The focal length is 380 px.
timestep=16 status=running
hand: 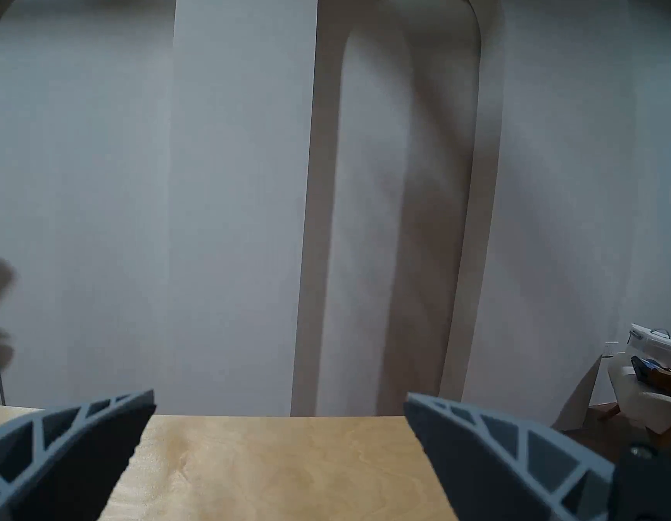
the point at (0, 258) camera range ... 128 centimeters
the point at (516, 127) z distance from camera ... 166 centimeters
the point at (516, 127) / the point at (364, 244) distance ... 83 centimeters
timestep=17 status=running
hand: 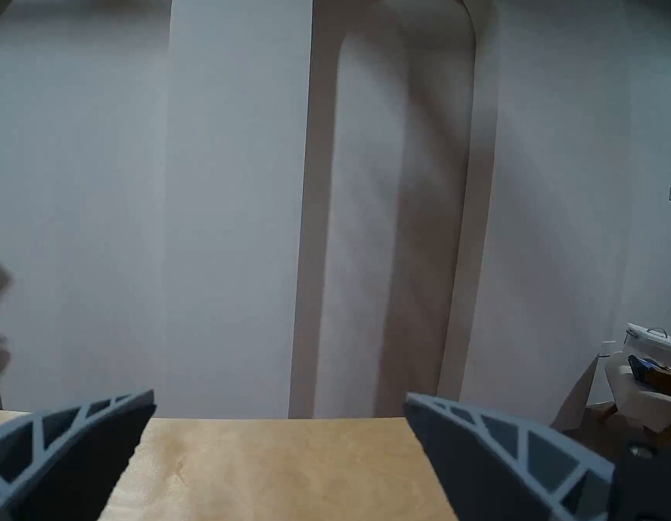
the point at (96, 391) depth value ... 147 centimeters
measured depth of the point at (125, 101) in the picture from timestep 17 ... 135 centimeters
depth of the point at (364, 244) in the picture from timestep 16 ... 174 centimeters
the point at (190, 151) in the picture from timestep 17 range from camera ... 130 centimeters
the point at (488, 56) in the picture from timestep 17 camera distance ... 170 centimeters
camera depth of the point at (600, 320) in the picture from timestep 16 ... 196 centimeters
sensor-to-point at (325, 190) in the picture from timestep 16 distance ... 166 centimeters
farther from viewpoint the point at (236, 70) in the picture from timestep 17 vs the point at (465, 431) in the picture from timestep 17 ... the point at (236, 70) in the picture from timestep 17
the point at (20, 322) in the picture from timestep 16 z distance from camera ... 134 centimeters
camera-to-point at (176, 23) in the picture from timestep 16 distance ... 122 centimeters
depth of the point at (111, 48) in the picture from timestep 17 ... 131 centimeters
